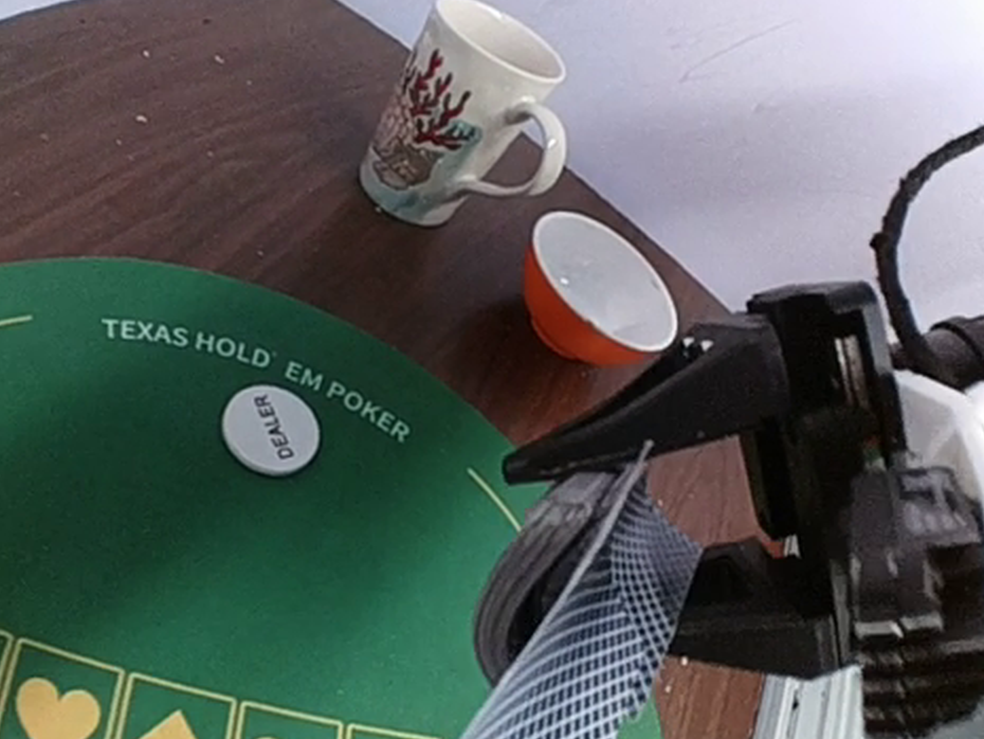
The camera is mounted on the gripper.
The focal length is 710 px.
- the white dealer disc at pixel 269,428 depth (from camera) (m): 0.327
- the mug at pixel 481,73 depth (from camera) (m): 0.372
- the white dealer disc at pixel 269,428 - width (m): 0.046
